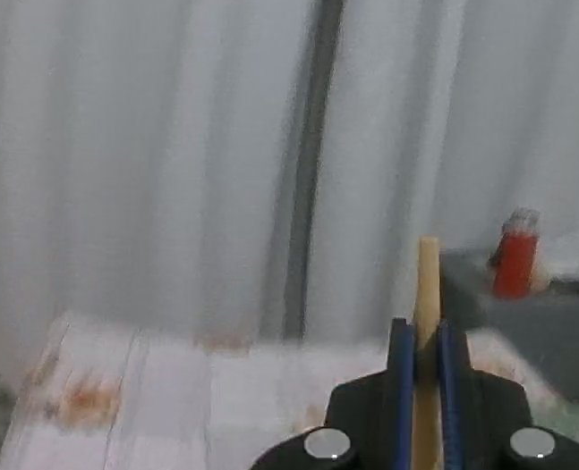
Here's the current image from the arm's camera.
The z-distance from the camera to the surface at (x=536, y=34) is 122.4 cm.
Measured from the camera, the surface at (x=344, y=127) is 105.8 cm away.
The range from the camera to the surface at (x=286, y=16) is 105.0 cm.
